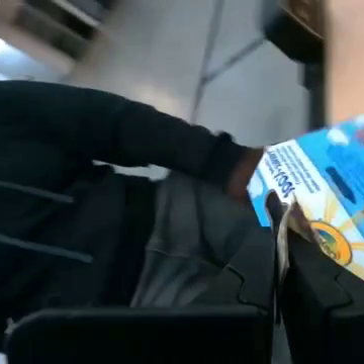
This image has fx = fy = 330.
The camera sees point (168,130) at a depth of 59.8 cm.
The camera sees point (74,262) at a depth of 53.9 cm.
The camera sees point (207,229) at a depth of 58.4 cm.
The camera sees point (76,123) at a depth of 60.9 cm.
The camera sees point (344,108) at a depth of 20.5 cm.
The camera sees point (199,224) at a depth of 58.9 cm.
